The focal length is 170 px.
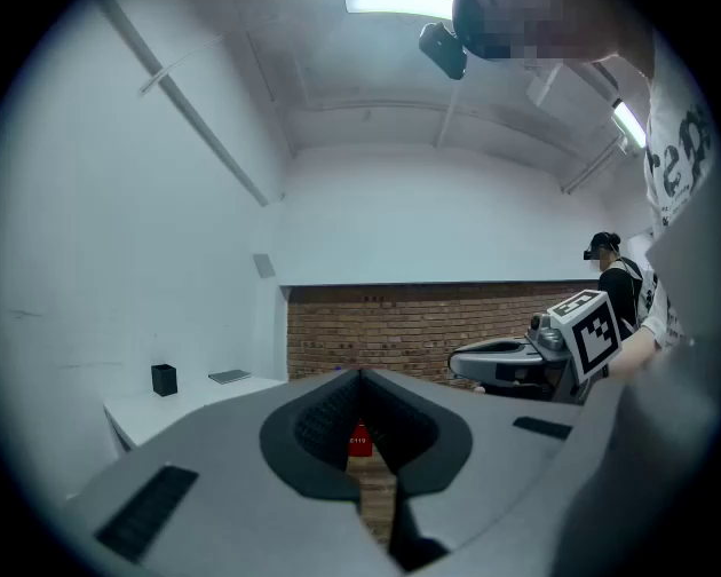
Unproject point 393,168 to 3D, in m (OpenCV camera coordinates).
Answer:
(0.360, -1.318, 1.667)

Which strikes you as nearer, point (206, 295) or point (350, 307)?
point (206, 295)

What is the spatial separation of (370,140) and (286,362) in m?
2.65

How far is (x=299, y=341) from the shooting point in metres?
1.56

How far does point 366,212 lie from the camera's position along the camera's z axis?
1572 millimetres

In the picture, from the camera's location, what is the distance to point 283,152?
5.037ft

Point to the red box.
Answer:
(359, 441)

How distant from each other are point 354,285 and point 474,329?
4.119ft

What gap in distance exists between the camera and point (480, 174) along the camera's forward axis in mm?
1637

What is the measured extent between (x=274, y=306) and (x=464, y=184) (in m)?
2.33

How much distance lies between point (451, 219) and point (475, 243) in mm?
335

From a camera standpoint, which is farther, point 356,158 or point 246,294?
point 356,158

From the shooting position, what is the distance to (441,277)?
1.46 meters

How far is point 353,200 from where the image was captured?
1.60m

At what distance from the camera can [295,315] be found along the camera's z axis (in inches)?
62.81

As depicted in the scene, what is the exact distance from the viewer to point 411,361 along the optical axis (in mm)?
1481

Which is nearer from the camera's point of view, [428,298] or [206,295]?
[206,295]

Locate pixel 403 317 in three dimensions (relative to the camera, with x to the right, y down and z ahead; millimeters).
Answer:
(393, 268, 1549)
